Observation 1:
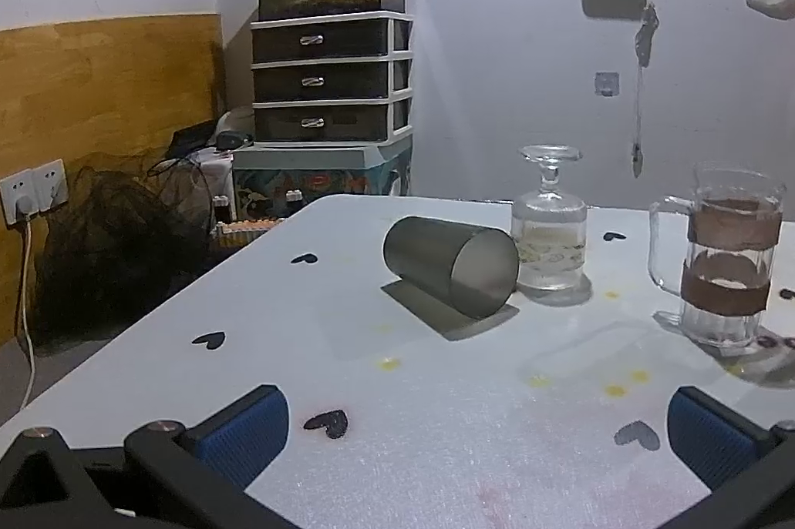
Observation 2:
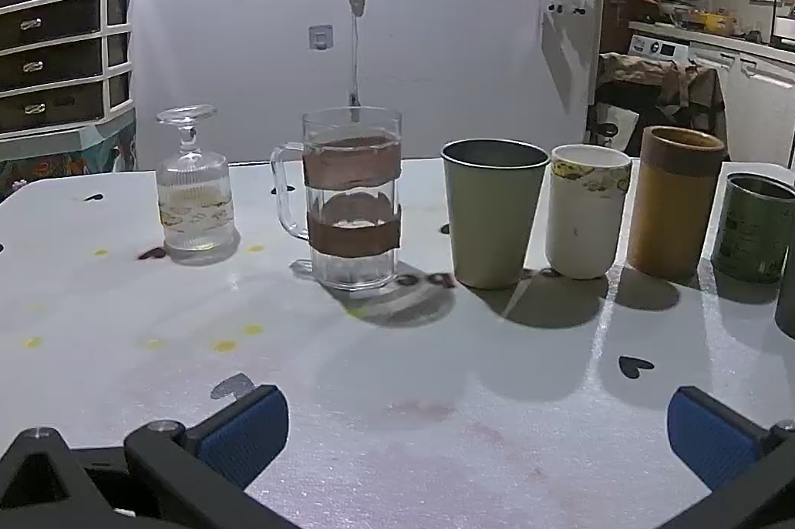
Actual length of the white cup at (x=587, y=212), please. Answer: About 110 millimeters
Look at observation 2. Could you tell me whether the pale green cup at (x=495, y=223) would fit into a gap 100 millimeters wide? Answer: Yes
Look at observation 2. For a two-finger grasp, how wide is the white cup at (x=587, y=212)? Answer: About 60 millimeters
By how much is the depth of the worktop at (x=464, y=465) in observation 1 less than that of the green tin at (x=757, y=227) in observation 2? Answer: 157 millimeters
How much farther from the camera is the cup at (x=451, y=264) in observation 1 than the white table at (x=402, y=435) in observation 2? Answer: 146 millimeters
